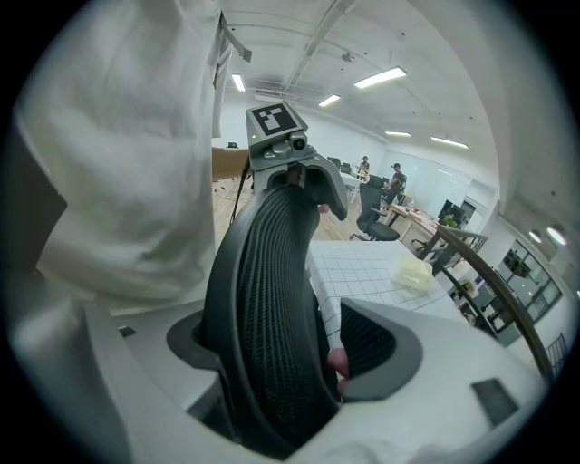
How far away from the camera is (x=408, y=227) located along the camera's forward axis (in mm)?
2335

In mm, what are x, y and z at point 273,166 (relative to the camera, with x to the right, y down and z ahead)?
(-24, -89, 184)

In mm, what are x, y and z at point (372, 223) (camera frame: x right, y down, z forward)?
(1105, -77, 1691)

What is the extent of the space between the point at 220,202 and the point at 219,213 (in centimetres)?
48.0

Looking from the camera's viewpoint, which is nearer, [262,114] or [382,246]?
[262,114]

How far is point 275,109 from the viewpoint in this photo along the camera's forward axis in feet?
0.523

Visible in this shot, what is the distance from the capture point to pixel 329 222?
8.666 ft

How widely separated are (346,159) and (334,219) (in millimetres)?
3967

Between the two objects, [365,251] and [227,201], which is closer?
[365,251]

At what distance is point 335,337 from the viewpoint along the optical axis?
36.8 centimetres

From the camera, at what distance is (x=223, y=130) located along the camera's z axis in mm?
4096

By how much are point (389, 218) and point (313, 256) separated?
2.035 meters

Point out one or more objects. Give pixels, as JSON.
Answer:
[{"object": "backrest", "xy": [266, 299]}]

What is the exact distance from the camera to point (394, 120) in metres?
3.901

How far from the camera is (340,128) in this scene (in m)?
4.558

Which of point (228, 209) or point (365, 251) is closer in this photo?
point (365, 251)

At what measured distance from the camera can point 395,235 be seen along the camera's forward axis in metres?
1.656

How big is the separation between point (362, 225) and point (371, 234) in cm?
19.3
